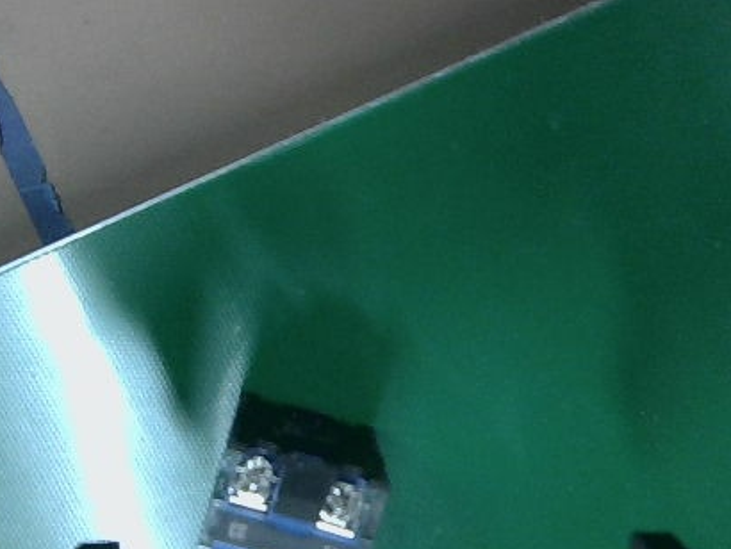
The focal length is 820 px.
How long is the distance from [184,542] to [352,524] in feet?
0.13

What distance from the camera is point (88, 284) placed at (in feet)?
0.55

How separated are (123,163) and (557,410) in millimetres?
136

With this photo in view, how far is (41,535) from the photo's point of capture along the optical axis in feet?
0.58

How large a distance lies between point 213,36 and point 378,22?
1.83 inches

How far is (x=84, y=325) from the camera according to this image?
170mm

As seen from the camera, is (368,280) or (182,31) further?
(182,31)

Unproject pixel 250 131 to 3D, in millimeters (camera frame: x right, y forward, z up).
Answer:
(-33, 231, 41)

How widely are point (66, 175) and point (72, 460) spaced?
9.1 cm

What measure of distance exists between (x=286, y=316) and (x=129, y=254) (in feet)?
0.12

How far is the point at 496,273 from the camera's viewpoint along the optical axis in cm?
17.2

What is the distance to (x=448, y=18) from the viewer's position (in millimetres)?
228

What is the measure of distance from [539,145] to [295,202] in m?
0.05

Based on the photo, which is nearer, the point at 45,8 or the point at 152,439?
the point at 152,439

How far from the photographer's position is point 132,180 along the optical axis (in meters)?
0.23

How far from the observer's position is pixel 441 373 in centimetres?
17.5

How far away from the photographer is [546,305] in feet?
0.57

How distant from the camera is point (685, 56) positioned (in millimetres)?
167

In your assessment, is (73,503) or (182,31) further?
(182,31)

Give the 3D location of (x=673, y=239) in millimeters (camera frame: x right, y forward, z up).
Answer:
(63, 173, 7)

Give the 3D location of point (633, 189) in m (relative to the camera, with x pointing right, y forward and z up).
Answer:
(0.054, 0.171, 0.017)
